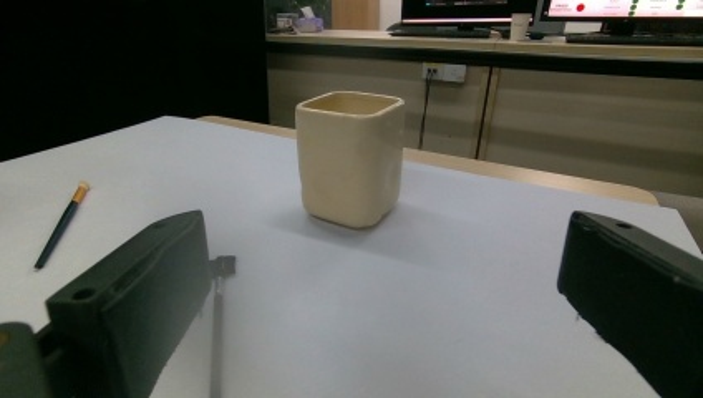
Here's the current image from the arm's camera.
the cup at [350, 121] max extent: 14 centimetres
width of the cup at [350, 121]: 10 centimetres
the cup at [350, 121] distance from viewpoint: 29 centimetres
